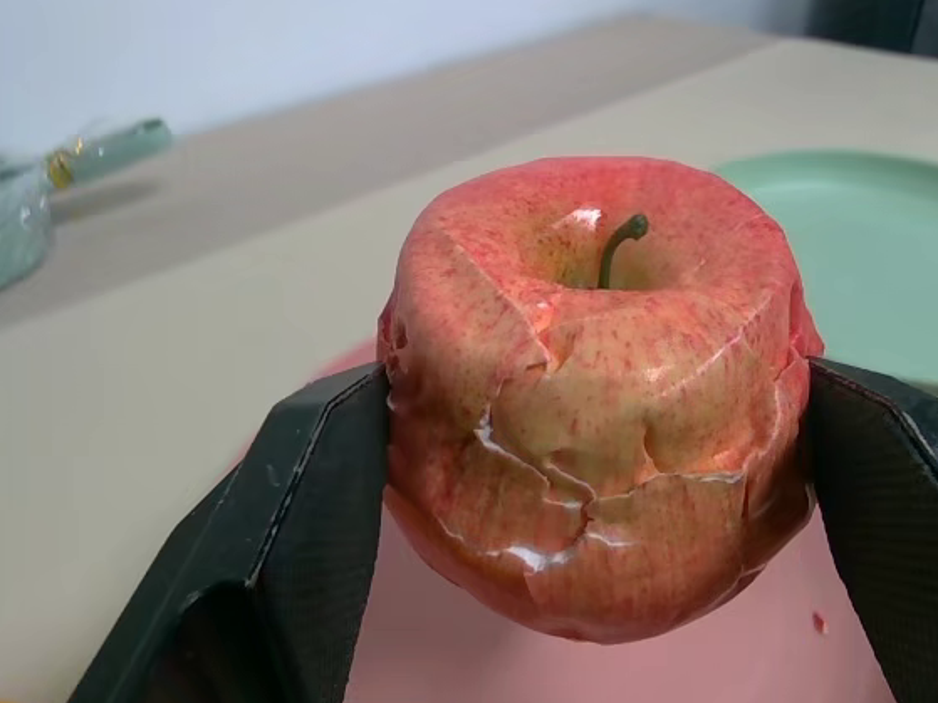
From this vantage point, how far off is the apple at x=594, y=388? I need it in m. 0.075
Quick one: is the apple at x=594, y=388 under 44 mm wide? No.
